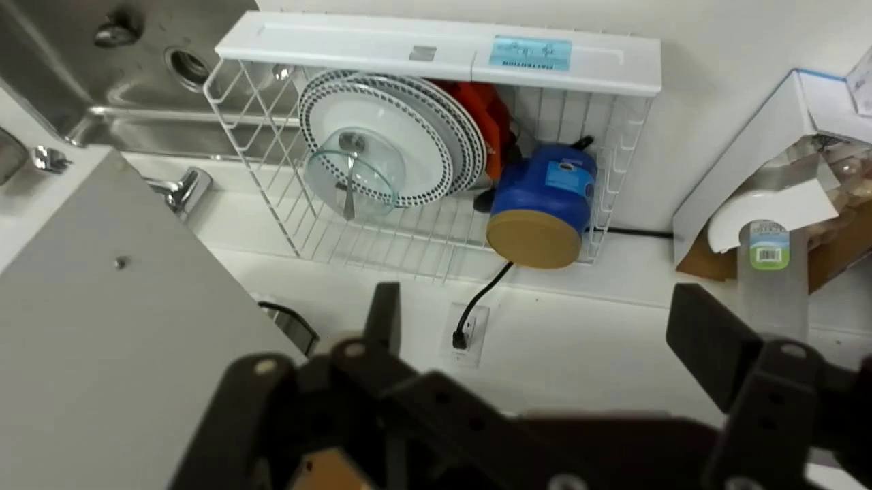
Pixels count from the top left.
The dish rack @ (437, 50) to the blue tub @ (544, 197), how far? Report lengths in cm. 26.7 centimeters
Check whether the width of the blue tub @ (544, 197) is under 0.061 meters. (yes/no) no
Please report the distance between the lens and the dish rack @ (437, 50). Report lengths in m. 0.627 meters
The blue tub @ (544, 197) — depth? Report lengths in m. 0.754 meters
